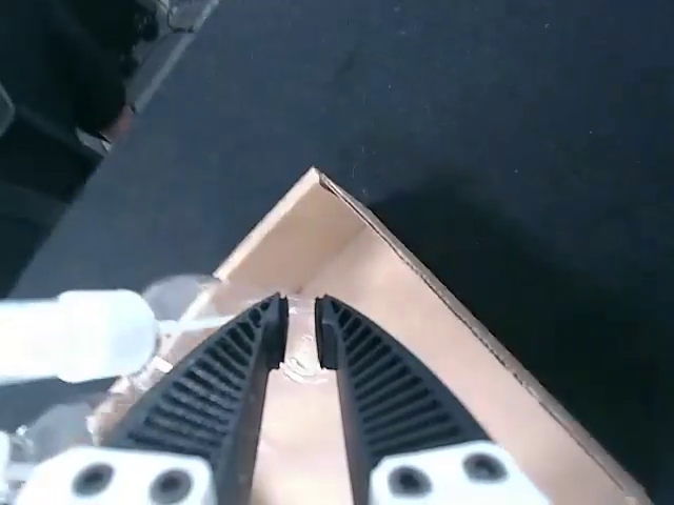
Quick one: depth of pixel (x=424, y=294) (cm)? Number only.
19.7
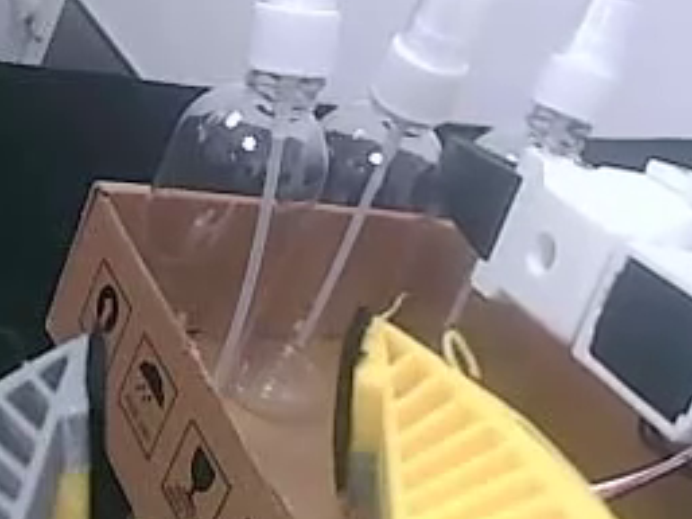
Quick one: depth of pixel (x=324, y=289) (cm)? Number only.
35.8
